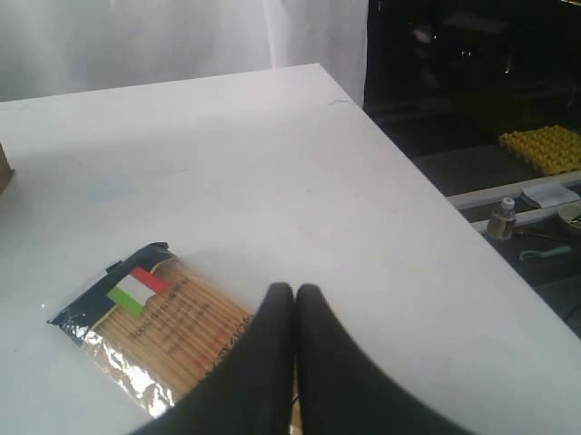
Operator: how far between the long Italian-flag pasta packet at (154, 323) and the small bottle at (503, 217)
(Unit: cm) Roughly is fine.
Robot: 92 centimeters
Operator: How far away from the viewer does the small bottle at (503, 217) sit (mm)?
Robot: 1017 millimeters
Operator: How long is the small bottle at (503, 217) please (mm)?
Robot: 100 millimeters
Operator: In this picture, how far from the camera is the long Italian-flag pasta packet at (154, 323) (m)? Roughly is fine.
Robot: 0.30 meters
